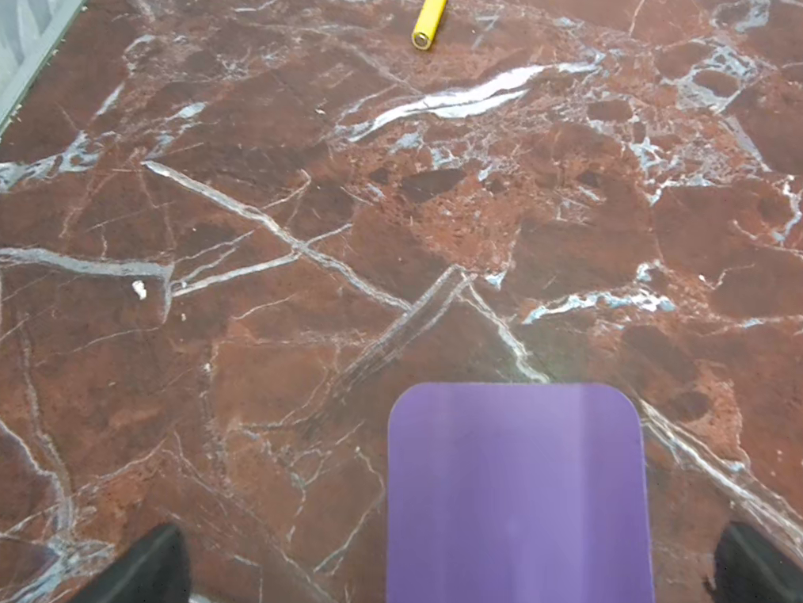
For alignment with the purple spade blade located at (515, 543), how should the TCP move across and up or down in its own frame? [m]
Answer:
Right by 0.018 metres, then down by 0.041 metres
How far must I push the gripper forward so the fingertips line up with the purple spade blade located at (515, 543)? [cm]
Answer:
3.3 centimetres
